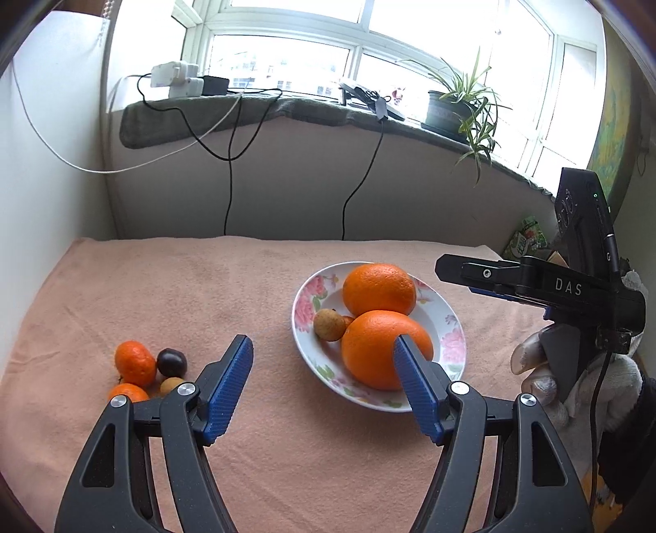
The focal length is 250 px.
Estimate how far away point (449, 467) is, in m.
0.041
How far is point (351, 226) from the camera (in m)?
0.527
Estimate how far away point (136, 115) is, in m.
0.277
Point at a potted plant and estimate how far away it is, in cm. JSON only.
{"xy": [463, 113], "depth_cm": 41.7}
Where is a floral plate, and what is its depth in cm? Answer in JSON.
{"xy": [322, 291], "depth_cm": 25.8}
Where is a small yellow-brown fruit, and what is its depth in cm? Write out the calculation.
Location: (329, 322)
Endpoints: (329, 309), (329, 340)
Size in pixels = 340 − 309 = 31 px
Physical size ≈ 2.7 cm
Depth = focal length × physical size ÷ size in pixels = 250 × 2.7 ÷ 31 = 21.8 cm
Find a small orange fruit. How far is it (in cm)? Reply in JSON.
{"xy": [367, 341], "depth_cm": 17.4}
